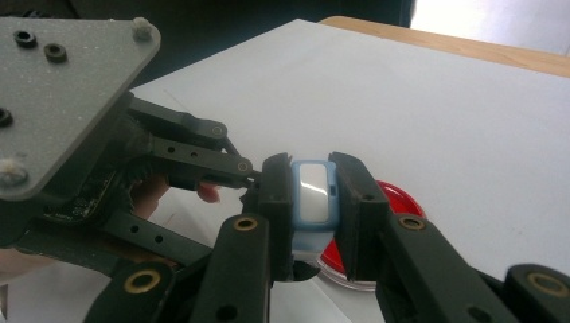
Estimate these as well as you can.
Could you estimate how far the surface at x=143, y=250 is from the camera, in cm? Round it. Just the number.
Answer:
11
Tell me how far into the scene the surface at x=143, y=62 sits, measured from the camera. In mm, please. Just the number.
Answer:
87
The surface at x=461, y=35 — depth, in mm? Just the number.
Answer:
1378
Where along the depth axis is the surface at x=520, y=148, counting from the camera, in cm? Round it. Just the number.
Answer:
23
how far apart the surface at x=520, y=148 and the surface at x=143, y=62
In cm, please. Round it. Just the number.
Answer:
27
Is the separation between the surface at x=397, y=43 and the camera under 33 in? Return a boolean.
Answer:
true
